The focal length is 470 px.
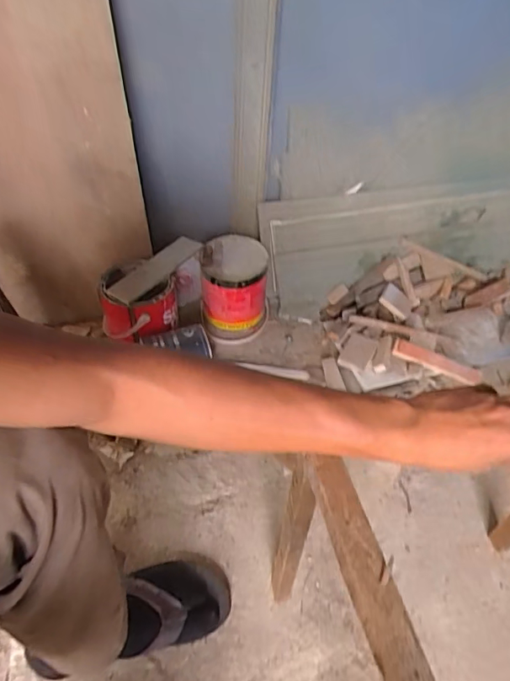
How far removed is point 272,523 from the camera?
2.561ft

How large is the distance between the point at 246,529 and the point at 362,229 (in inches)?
29.28

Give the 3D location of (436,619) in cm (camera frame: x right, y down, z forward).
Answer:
(26.2, 40.3, 68.7)

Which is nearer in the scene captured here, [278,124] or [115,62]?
[115,62]

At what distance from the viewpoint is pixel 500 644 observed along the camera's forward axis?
0.672 meters

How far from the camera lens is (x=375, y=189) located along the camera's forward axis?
1.151 m

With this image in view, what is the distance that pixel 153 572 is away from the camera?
68.7cm

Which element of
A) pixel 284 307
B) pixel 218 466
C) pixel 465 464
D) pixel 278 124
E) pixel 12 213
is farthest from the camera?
pixel 284 307

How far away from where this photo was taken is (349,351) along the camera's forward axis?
104.6 cm

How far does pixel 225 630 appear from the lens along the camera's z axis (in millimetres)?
670

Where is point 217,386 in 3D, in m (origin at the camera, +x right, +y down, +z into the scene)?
(-0.027, 0.033, 0.341)

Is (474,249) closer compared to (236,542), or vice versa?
(236,542)

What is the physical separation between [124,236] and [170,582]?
666 mm

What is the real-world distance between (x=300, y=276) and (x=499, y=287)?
495mm

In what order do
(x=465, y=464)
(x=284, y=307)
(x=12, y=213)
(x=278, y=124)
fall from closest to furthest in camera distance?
(x=465, y=464) < (x=12, y=213) < (x=278, y=124) < (x=284, y=307)

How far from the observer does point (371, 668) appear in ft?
2.123

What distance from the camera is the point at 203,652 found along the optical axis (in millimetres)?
651

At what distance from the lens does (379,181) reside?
1155 mm

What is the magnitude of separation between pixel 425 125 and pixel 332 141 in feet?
0.764

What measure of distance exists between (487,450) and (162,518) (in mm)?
561

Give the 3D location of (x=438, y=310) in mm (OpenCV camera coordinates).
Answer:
(453, -73, 1170)

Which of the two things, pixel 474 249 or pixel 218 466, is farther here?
pixel 474 249

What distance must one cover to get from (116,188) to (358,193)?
0.556 m
